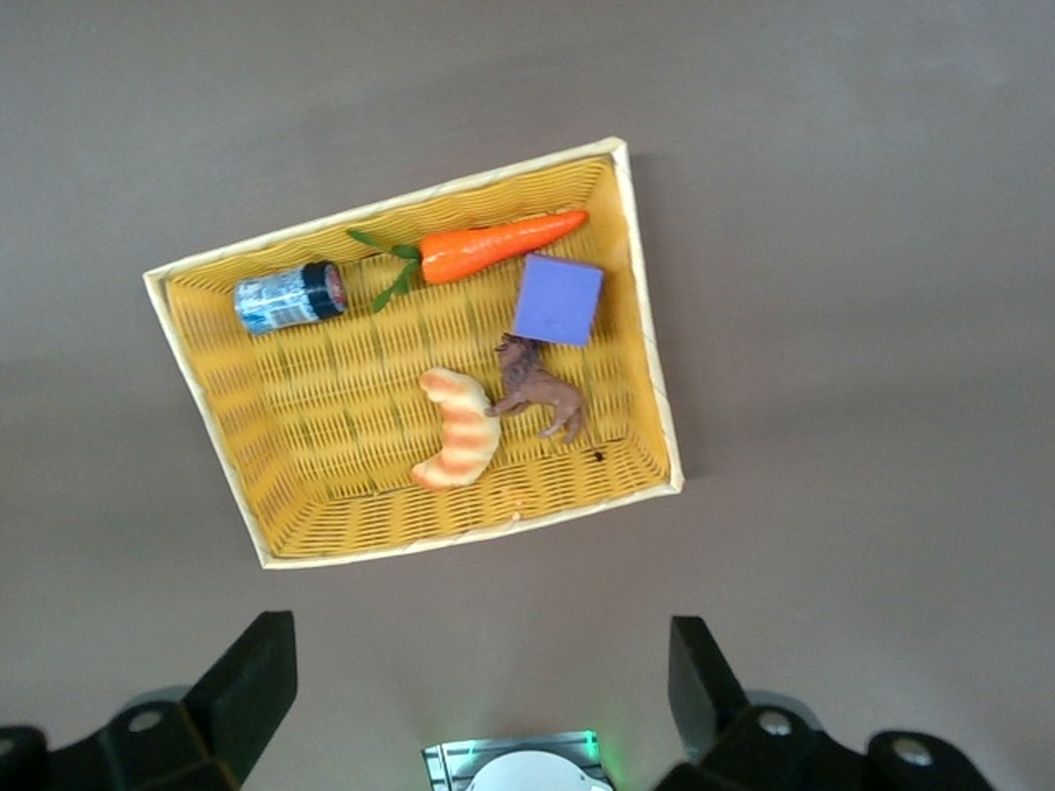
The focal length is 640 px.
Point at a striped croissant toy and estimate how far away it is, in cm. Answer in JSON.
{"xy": [470, 432], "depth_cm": 56.1}
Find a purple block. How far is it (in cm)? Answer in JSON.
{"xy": [557, 289], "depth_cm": 50.1}
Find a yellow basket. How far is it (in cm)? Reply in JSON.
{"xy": [320, 419], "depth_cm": 59.9}
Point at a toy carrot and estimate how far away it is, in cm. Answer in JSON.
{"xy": [449, 256], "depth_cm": 51.8}
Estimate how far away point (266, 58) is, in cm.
51.6
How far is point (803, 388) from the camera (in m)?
0.581
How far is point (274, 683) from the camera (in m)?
0.136
